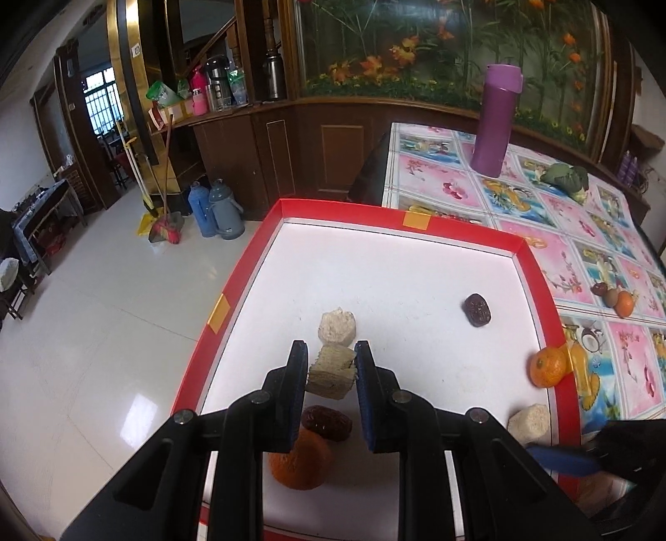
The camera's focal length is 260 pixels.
The purple bottle near (495, 121) sits deeper in the scene than the spot at (369, 328), by 5 in.
The orange near (299, 462) sits 4 in from the camera.
From the look of it, the beige sugarcane chunk near (331, 370) is 4 in from the camera.
Comparing how far the red-rimmed white tray near (537, 274) and the red date near (326, 423) are from the camera, the nearer is the red date.
From where the picture was taken, the spot at (153, 346) is about 40 in away.
Between the spot at (235, 197) and the spot at (388, 317), the nearer to the camera turns out to be the spot at (388, 317).
The spot at (317, 106) sits 43 in from the camera.
Checking the spot at (418, 98) against the spot at (369, 222), the farther from the camera turns out to be the spot at (418, 98).
